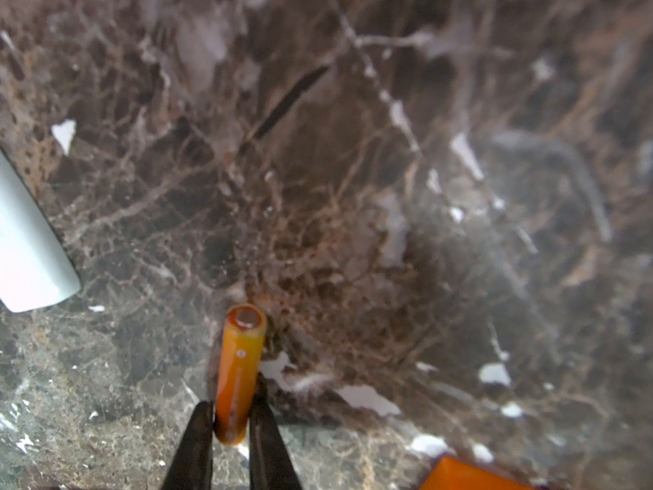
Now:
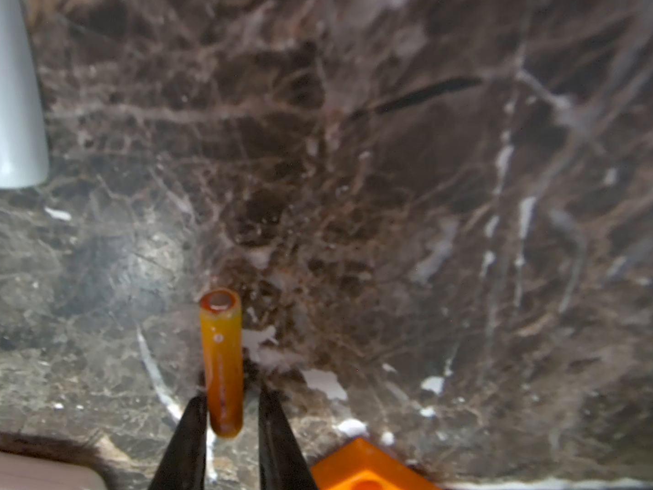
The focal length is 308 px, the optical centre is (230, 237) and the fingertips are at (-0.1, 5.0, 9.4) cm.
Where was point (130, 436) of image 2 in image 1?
[224, 485]
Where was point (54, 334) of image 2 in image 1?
[133, 401]
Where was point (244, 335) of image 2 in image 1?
[264, 366]
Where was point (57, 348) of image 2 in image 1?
[140, 412]
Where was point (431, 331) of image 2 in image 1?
[446, 313]
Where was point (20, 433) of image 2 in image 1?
out of view
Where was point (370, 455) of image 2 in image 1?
[467, 477]
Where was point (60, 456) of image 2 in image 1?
out of view
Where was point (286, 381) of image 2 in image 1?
[326, 404]
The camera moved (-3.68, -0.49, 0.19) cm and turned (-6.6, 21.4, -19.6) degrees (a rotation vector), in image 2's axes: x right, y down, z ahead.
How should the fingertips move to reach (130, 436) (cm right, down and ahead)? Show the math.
Same point in image 1: (224, 485)
Lens distortion: small
With the camera's turn undone = (224, 485) rotated by (6.6, -21.4, 19.6) degrees = (26, 422)
Shift in x = 26 − 130 = -104 px
Pixels from centre = 26 − 230 = -204 px
Depth = (focal length × move right − pixels from centre × move ahead) / shift = (308 × (-3.68) − (-204) × 0.19) / (-104) = (-1133.44 − (-38.76)) / (-104) = -1094.68 / (-104) = 10.5 cm
Right of the camera ≈ -3.4 cm
Down from the camera ≈ 6.4 cm
Offset = (right, down, depth) − fingertips = (-3.4, 6.4, 10.5) − (-0.1, 5.0, 9.4) = (-3.3, 1.4, 1.1) cm
Between the fingers? maybe
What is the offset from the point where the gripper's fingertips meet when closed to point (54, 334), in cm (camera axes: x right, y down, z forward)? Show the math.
Same point in image 1: (133, 401)
Lens distortion: small
With the camera's turn undone = (133, 401) rotated by (6.6, -21.4, 19.6) degrees = (-65, 322)
Shift in x = -65 − 54 = -119 px
Pixels from centre = -65 − 230 = -295 px
Depth = (focal length × move right − pixels from centre × move ahead) / shift = (308 × (-3.68) − (-295) × 0.19) / (-119) = (-1133.44 − (-56.05)) / (-119) = -1077.39 / (-119) = 9.1 cm
Right of the camera ≈ -5.2 cm
Down from the camera ≈ 2.6 cm
Offset = (right, down, depth) − fingertips = (-5.2, 2.6, 9.1) − (-0.1, 5.0, 9.4) = (-5.1, -2.4, -0.3) cm
Between the fingers? no
